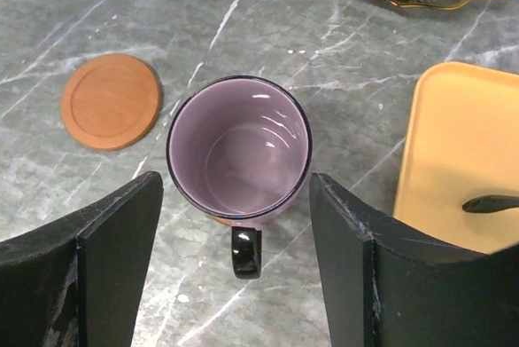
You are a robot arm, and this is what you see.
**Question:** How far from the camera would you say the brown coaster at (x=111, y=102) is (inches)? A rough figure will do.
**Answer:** 13 inches

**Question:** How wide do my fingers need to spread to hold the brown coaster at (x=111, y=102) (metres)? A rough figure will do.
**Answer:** 0.09 metres

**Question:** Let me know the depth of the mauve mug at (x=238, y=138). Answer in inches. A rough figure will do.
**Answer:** 12 inches

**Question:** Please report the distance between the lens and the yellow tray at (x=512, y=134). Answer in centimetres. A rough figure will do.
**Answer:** 32 centimetres

